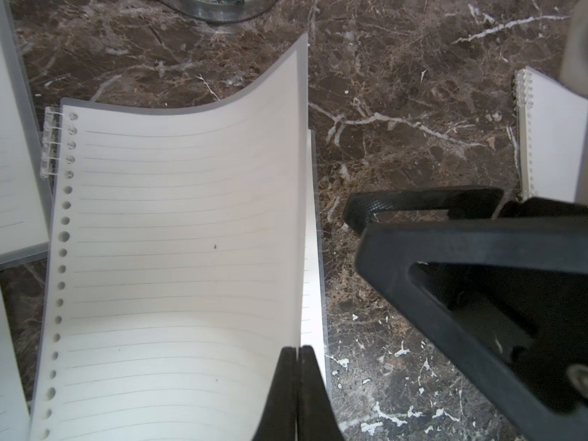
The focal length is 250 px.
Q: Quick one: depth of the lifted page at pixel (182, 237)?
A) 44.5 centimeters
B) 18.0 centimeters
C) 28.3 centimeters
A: B
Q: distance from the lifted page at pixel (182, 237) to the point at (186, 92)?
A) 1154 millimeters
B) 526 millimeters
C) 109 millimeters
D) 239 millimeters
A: C
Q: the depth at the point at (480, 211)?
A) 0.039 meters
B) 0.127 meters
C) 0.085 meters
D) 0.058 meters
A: B
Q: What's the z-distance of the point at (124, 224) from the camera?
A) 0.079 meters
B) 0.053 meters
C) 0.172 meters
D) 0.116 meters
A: C
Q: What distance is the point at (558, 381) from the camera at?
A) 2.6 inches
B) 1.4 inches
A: A
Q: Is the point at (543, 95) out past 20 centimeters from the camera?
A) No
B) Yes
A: B
